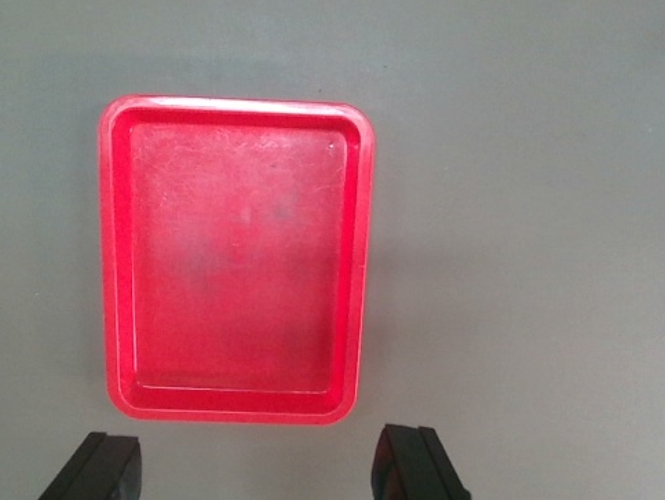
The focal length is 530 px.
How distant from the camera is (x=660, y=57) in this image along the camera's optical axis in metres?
0.557

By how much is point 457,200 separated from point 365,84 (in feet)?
0.496

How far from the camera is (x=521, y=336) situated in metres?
0.599

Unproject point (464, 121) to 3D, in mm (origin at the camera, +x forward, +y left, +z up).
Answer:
(552, -132, 129)

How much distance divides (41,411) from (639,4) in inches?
29.67

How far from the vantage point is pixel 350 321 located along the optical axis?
1.811 ft

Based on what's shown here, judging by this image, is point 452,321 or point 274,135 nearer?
point 274,135

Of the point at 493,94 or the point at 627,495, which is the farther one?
the point at 627,495

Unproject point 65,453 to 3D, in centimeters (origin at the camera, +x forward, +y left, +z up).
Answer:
(58.3, 30.8, -23.5)

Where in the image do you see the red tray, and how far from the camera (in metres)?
(237,269), 0.559 metres

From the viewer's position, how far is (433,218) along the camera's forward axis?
0.567m

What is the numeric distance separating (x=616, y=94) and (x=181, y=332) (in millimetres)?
512

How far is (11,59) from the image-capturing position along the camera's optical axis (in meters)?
0.504

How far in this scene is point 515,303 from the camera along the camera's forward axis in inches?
23.28

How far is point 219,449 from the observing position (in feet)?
1.951

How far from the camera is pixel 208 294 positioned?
56.0 centimetres

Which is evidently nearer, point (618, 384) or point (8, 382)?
point (8, 382)

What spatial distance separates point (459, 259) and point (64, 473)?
0.469m
